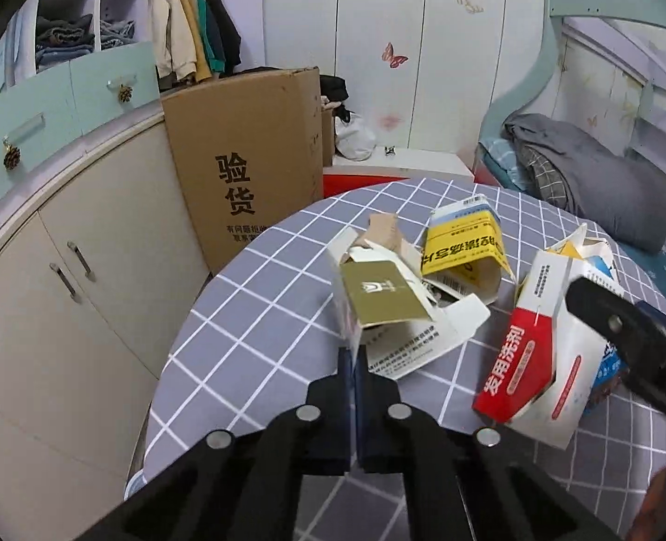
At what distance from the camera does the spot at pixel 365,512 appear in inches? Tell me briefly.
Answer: About 4.0 inches from the camera.
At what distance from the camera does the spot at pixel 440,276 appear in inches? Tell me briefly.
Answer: About 7.8 inches from the camera.
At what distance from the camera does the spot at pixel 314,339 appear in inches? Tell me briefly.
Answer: About 7.1 inches from the camera.
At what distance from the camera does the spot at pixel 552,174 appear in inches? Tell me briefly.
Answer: About 30.1 inches from the camera.
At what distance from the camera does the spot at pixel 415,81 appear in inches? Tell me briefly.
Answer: About 44.3 inches from the camera.
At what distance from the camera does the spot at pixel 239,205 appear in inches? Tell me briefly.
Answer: About 34.9 inches from the camera.
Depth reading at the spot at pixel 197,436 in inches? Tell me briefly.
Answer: 5.1 inches from the camera.
